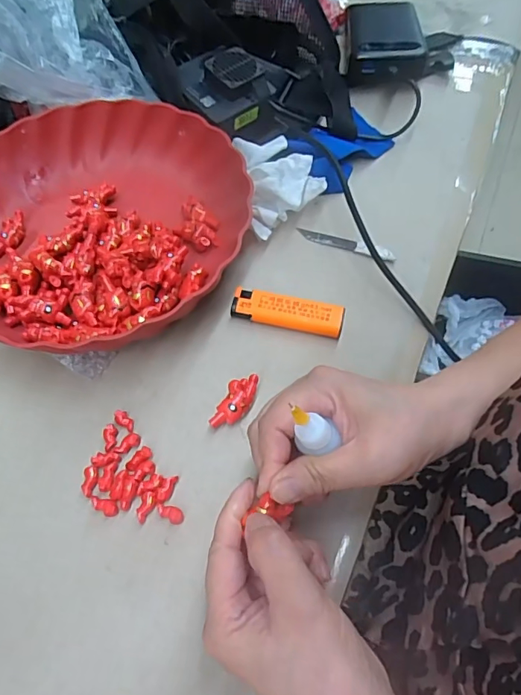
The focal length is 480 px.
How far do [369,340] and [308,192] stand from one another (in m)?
0.134

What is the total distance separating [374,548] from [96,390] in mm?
245

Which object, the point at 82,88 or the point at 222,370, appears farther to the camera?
the point at 82,88

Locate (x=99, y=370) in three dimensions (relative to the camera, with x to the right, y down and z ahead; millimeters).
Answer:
(-118, 17, 338)

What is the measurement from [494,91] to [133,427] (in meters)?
0.487

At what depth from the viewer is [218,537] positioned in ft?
0.778

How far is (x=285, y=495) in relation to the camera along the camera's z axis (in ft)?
0.804

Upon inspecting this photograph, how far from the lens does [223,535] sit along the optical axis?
238 millimetres

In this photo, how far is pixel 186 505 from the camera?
0.957 ft

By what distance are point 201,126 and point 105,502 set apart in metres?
0.307

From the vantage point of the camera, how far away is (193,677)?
0.242 meters

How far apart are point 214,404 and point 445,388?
0.468 feet

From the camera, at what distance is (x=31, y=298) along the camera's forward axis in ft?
1.077

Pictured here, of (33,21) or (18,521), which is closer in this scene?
(18,521)

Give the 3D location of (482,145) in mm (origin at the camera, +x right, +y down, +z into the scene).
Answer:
(199, -183, 460)

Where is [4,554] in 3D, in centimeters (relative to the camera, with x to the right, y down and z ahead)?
(-15.4, 12.4, 27.2)

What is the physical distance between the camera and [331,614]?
0.207 meters

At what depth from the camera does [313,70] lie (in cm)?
48.9

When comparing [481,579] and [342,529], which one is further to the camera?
[342,529]

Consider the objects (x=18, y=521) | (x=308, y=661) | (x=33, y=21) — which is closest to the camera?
(x=308, y=661)

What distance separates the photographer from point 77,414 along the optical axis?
1.041 ft

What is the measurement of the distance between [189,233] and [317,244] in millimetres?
105

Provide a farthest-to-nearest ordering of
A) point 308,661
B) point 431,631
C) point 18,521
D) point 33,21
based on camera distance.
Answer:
point 33,21 → point 18,521 → point 431,631 → point 308,661
